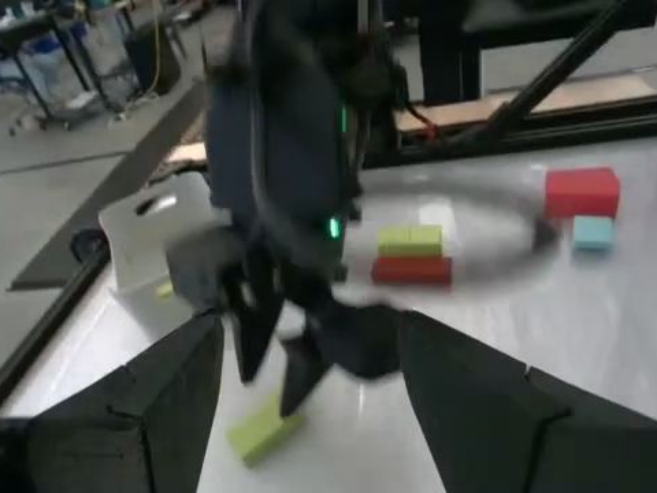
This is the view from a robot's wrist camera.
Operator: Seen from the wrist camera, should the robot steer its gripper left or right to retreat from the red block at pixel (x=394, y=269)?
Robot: left
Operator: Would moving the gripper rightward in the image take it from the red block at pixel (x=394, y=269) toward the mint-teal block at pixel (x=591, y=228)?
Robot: yes
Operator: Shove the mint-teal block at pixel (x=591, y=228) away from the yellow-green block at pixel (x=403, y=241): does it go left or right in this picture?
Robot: right
